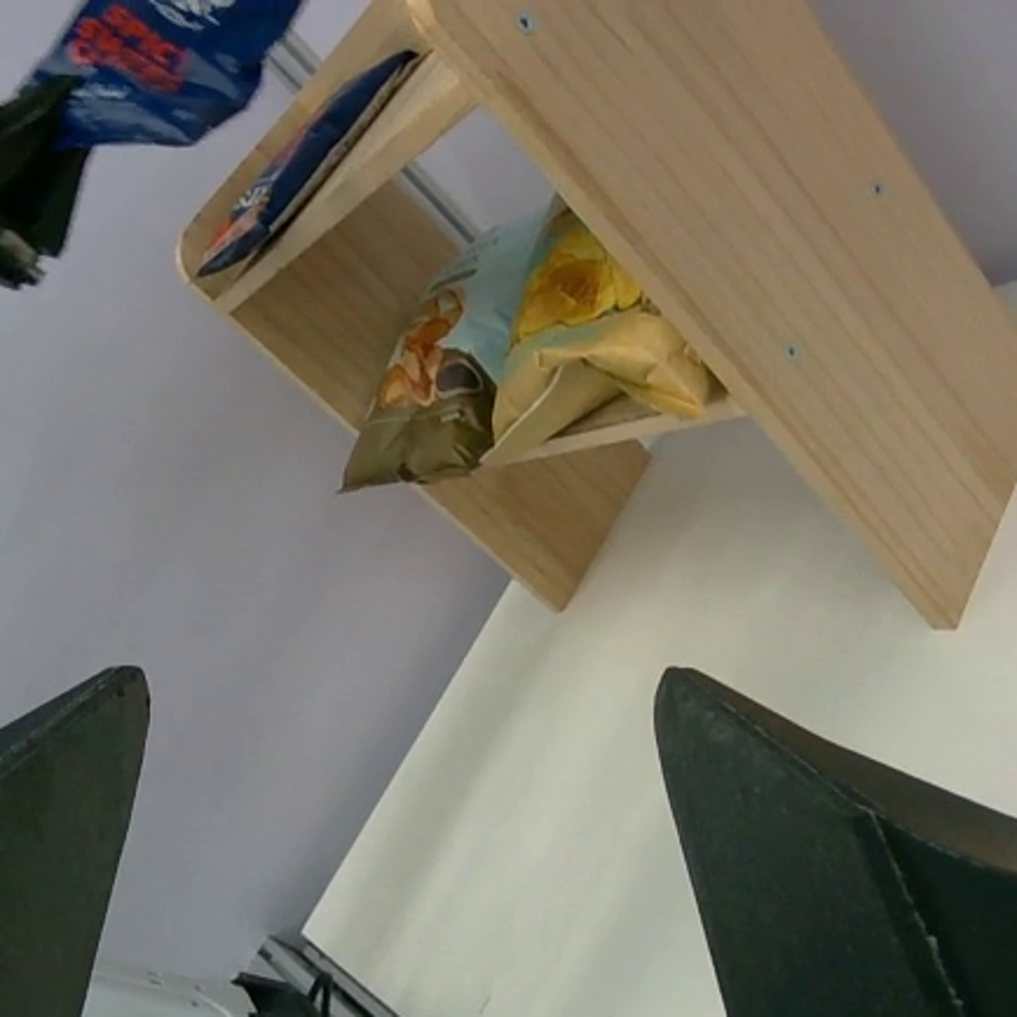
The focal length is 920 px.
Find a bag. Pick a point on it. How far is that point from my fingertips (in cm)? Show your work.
Where the fingertips would meet: at (396, 692), depth ≈ 14.9 cm
Bag: at (167, 69), depth ≈ 44.6 cm
Forward = object depth - fingertip depth = 44.6 - 14.9 = 29.7 cm
Right of the fingertips ≈ -11.6 cm
Down from the fingertips ≈ -26.6 cm
Distance = √(forward² + right² + down²) = √(29.7² + (-11.6)² + (-26.6)²) = 41.5 cm
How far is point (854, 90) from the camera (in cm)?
51.1
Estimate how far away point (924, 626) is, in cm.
56.8
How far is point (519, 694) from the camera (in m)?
0.856
